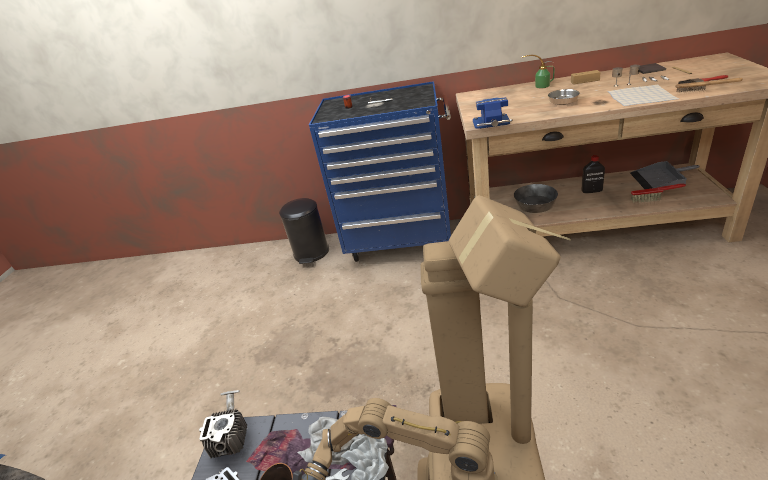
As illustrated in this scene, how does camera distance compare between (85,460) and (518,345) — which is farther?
(85,460)

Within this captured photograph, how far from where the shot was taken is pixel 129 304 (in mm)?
3041

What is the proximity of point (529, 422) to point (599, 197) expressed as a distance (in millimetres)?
1917

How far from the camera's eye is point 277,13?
2.56 metres

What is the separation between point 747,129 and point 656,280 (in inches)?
48.28

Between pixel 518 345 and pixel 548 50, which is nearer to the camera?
pixel 518 345

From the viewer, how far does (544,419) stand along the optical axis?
187.1 cm

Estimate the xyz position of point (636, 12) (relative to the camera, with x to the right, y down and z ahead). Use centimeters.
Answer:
(135.4, -122.0, 247.2)

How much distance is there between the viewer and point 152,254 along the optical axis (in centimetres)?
355.0

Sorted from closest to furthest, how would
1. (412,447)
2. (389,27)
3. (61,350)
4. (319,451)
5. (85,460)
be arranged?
(319,451) → (412,447) → (85,460) → (389,27) → (61,350)

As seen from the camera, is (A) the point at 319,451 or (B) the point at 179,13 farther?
(B) the point at 179,13

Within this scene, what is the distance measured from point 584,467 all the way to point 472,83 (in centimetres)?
204.7

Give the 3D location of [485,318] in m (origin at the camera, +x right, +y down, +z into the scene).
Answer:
(0.527, 0.408, 2.396)

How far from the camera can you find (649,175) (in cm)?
282.1

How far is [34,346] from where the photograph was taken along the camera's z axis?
111.63 inches

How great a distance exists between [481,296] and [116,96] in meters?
2.54

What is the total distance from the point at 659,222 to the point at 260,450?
232.9 centimetres

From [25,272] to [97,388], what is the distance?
1.87 metres

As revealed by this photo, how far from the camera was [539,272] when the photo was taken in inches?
32.73

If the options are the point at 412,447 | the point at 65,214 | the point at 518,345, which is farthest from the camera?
the point at 65,214

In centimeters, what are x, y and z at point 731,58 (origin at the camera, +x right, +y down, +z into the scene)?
(185.5, -96.9, 246.1)

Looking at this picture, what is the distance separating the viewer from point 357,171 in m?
2.57

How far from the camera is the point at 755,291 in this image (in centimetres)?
224.5
